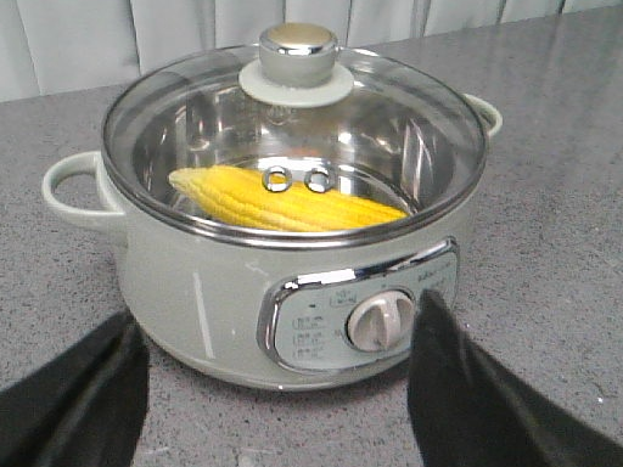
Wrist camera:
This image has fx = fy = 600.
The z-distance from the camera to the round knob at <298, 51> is 327 millimeters.
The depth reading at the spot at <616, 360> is 414 millimeters.
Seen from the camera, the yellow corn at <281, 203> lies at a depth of 388 millimeters.
